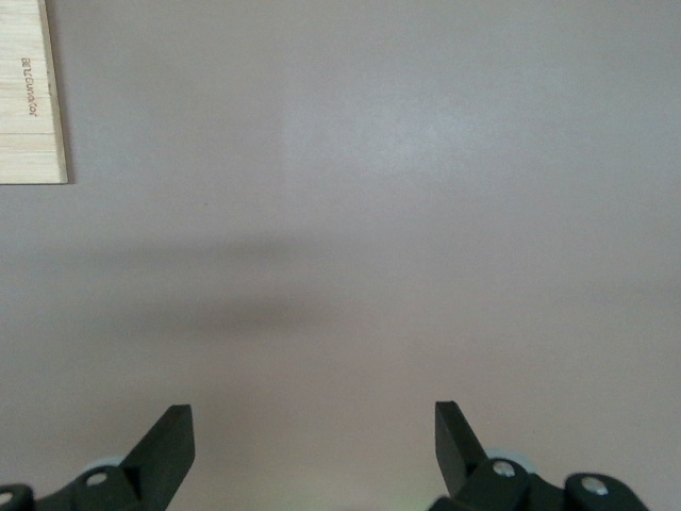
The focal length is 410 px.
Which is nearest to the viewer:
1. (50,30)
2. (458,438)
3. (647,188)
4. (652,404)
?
(458,438)

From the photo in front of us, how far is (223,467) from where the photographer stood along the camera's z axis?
0.653 metres

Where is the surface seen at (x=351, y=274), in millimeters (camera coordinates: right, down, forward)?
(12, 25, 599)

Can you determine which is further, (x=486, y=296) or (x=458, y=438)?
(x=486, y=296)

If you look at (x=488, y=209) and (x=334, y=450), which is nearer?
(x=488, y=209)

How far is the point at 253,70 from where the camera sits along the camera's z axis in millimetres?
543

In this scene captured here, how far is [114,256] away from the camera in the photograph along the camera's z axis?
58.5 cm

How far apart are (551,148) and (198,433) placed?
676 millimetres

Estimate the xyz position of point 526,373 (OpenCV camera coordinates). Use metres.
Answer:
(0.284, 0.180, 0.635)

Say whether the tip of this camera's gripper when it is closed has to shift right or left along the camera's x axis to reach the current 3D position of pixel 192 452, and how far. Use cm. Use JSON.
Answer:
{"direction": "left", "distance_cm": 4.7}

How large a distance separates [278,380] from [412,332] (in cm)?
21.6

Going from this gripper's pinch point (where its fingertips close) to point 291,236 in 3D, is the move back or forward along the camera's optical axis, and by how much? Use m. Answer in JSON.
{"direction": "forward", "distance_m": 0.422}

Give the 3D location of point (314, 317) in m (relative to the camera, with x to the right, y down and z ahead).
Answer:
(-0.042, 0.090, 0.610)

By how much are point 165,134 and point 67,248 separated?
0.217 meters

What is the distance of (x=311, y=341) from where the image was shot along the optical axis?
24.27 inches

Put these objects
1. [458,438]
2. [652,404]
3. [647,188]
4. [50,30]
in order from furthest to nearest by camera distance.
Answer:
[652,404], [647,188], [50,30], [458,438]

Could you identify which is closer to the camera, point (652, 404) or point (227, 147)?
point (227, 147)

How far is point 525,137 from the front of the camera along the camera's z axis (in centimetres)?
56.8

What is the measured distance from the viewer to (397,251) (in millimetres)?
594

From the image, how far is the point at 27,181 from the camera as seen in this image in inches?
21.65

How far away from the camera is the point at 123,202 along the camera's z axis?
22.48 inches

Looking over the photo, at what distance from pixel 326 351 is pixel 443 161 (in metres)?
0.325

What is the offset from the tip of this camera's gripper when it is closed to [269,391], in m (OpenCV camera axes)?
(-0.102, 0.146, 0.466)

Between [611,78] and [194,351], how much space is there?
27.82 inches

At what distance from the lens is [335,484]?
0.664 metres

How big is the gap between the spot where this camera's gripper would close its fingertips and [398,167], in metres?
0.456

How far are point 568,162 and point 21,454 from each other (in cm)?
93.3
